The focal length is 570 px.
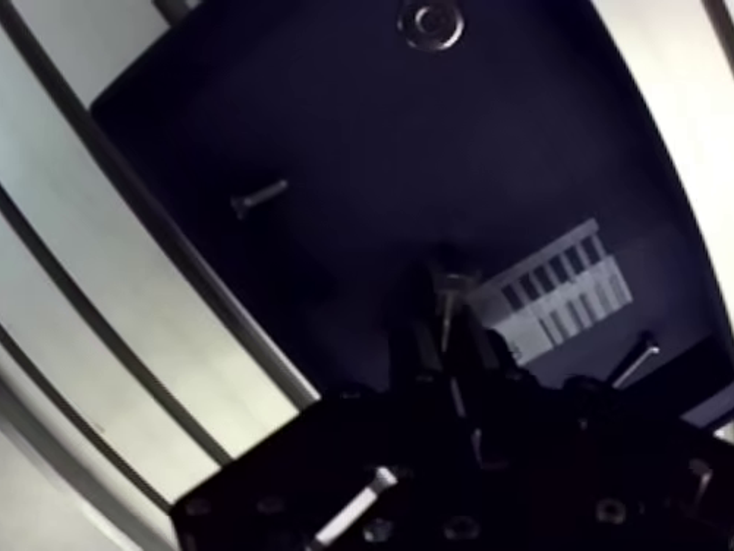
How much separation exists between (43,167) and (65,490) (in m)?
0.15

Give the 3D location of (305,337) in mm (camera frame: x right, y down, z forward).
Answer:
(-20, 20, 183)

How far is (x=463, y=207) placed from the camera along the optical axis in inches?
6.70

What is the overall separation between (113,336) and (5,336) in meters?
0.06

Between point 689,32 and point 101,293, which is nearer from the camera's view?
point 689,32

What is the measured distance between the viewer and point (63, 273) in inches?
7.67

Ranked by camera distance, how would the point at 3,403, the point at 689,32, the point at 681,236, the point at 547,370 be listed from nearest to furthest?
the point at 689,32 < the point at 681,236 < the point at 547,370 < the point at 3,403

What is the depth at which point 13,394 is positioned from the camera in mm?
221

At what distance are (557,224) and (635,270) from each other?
0.112ft

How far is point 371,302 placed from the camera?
18.4 centimetres

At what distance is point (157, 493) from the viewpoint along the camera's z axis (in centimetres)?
24.4

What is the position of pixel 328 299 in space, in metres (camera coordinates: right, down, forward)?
(-0.012, 0.008, 0.184)

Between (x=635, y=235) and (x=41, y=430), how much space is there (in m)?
0.26

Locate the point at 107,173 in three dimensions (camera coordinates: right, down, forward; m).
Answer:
(-0.089, -0.035, 0.177)

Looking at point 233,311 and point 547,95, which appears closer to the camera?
point 547,95

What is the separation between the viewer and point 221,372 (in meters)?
0.21

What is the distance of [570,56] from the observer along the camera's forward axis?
15.0 centimetres

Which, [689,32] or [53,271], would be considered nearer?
[689,32]

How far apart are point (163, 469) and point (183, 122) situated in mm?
157

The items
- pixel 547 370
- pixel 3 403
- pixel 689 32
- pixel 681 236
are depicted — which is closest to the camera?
pixel 689 32

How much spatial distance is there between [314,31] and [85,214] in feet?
0.34

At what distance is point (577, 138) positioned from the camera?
0.524ft

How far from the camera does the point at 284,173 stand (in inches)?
6.58
